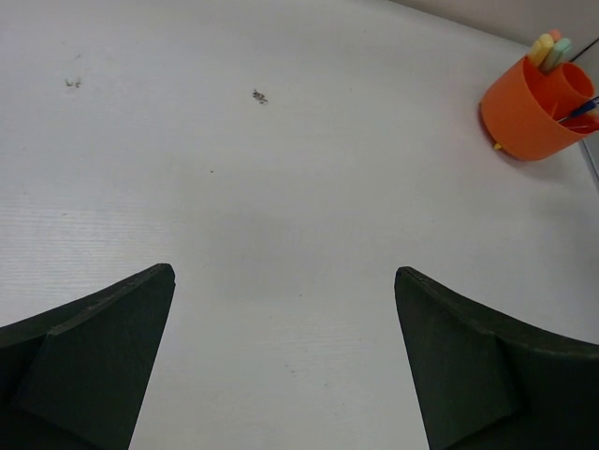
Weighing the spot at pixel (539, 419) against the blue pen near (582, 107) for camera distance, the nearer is the spot at pixel (539, 419).
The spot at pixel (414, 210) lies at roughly 46.6 centimeters from the camera.
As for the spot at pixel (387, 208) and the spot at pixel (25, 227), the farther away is the spot at pixel (387, 208).
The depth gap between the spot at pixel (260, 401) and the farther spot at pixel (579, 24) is 38.8 centimeters.
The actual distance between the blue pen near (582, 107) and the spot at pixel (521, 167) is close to 11.0 centimeters.
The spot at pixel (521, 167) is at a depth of 58.2 centimeters.
